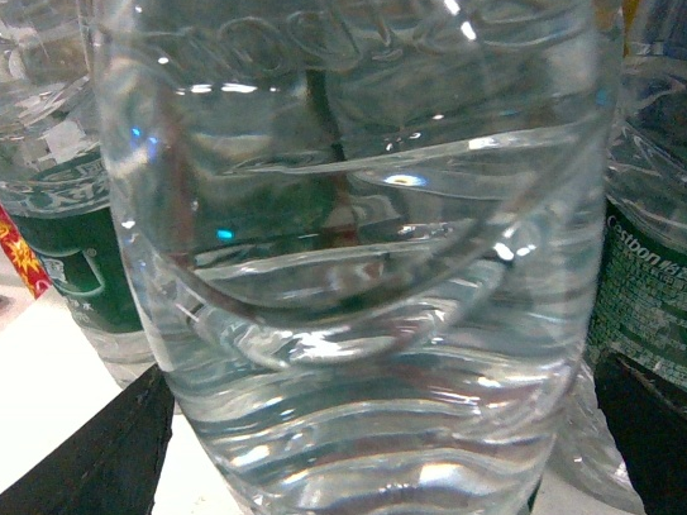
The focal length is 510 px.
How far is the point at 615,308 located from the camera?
0.429ft

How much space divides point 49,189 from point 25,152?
12 mm

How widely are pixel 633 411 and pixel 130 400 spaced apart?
86 millimetres

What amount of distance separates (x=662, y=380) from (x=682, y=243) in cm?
3.5

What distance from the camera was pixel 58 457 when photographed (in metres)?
0.07

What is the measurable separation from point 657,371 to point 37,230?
0.595 ft

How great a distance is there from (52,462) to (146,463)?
0.02m

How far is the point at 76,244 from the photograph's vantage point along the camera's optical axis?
0.529 ft

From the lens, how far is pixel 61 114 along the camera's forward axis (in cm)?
14.0

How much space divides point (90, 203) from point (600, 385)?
0.476 feet

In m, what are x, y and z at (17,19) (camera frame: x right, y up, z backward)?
(-0.086, 0.063, -0.130)

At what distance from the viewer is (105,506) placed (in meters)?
0.07

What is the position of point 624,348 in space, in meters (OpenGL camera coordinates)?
(0.072, -0.023, -0.131)

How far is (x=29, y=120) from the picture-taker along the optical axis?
0.455 ft

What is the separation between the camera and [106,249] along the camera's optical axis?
163mm

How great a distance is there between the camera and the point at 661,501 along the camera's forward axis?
84 mm

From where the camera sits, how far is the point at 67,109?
5.48 inches

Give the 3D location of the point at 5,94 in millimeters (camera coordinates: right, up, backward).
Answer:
(-92, 45, -135)
